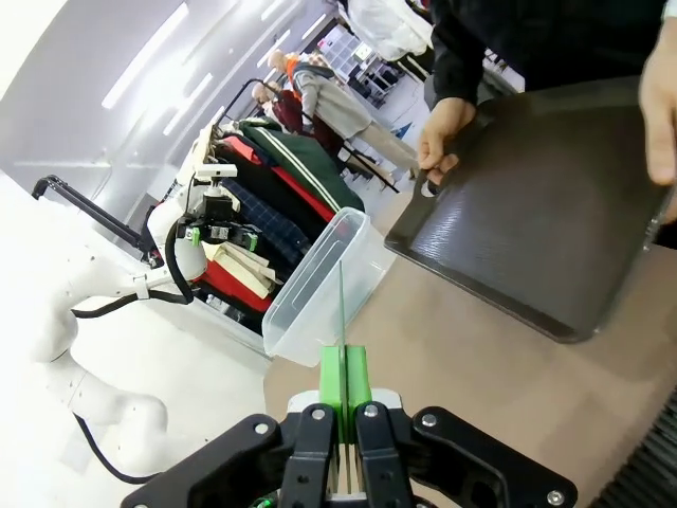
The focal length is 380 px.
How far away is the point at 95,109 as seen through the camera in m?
2.60

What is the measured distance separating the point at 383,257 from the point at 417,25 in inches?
66.76

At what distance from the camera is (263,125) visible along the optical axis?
1.77 meters

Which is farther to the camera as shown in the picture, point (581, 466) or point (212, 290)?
point (212, 290)

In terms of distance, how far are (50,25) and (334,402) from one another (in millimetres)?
2497

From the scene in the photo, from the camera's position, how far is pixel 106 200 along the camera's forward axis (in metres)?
4.12

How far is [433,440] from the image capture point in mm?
96

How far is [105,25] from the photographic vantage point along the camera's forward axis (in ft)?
6.29

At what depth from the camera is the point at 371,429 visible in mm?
101

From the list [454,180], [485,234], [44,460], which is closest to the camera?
[485,234]

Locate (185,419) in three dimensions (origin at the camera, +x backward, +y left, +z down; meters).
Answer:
(-1.775, 0.804, 0.821)

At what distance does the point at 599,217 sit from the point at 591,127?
12.8cm

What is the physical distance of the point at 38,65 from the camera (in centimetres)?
153.5

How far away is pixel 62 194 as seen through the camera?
5.851ft

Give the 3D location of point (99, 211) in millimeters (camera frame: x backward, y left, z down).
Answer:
(-1908, 1390, -297)

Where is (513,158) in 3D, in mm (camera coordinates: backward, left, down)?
(-459, -230, -138)

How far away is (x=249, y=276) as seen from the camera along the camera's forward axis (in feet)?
6.50

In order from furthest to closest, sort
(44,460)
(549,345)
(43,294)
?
1. (44,460)
2. (43,294)
3. (549,345)

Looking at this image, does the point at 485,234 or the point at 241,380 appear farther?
the point at 241,380

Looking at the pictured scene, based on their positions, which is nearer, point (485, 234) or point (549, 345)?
point (549, 345)

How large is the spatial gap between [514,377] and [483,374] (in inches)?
1.74

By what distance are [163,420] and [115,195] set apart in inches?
175.42

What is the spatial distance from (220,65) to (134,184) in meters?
2.13
